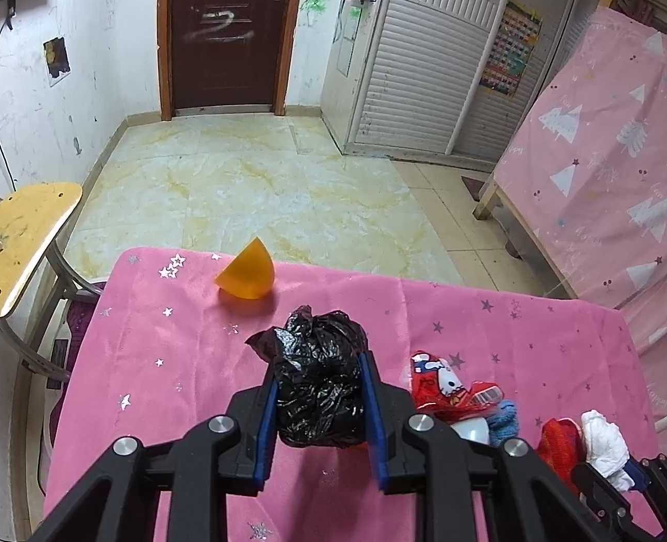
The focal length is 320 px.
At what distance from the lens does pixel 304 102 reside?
2140mm

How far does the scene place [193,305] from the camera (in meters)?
0.202

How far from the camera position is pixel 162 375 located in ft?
0.546

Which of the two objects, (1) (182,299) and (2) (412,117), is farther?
(2) (412,117)

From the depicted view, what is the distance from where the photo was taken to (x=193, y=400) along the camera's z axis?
0.531 feet

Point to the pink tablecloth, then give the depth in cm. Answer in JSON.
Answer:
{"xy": [174, 347], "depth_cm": 18.0}

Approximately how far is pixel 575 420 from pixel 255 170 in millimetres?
1681

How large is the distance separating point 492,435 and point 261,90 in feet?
7.828

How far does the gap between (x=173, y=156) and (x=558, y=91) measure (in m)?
2.090

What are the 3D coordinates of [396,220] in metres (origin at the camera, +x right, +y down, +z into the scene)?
(0.312, -0.252, 1.547)

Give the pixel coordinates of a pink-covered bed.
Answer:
[630, 165]

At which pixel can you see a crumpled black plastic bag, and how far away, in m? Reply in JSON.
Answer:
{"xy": [318, 377], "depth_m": 0.103}

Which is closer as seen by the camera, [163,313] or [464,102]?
[163,313]

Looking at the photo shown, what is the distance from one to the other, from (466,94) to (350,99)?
743 millimetres

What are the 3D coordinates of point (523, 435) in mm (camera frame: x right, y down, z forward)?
(143, 120, 184)

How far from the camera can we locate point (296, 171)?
1.669m

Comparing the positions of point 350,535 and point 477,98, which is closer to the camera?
point 350,535

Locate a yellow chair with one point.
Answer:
(12, 242)

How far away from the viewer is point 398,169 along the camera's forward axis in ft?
6.193

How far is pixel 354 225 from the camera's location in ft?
4.783

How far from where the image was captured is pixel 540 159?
1.229 m
